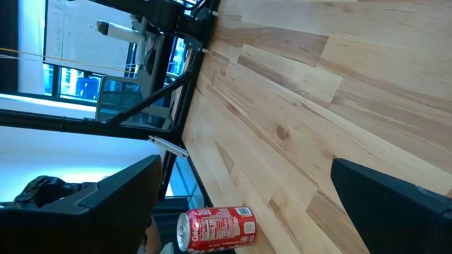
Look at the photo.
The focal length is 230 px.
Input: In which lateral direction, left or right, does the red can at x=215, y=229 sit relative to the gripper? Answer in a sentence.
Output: Relative to my fingers, the red can at x=215, y=229 is on my left.
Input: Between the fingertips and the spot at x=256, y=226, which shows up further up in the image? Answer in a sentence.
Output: In the image, the fingertips appear further up.
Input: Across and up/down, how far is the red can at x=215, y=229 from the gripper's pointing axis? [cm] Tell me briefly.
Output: You'd move 3.2 centimeters left and 21.2 centimeters down.
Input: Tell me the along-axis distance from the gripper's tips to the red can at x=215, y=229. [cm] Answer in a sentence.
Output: Moving straight along its axis, the tool tip reaches the level of the red can at x=215, y=229 after 17.4 centimeters.
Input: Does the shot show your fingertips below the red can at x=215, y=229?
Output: No.
